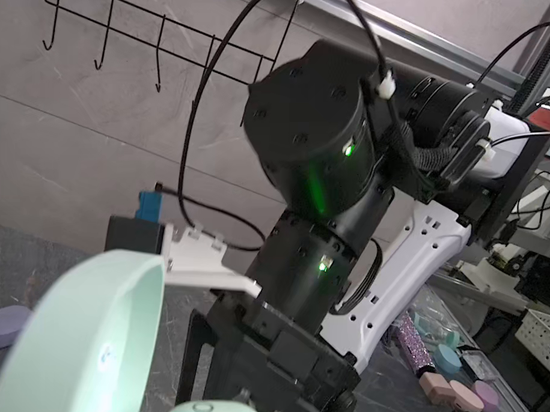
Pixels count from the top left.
deeper object, the surface at x=493, y=290 vs the surface at x=65, y=84	the surface at x=493, y=290
the surface at x=457, y=111 camera depth	25.8cm
the surface at x=138, y=272 distance from viewpoint	7.8cm
camera-to-surface at x=410, y=38 distance	63.7cm
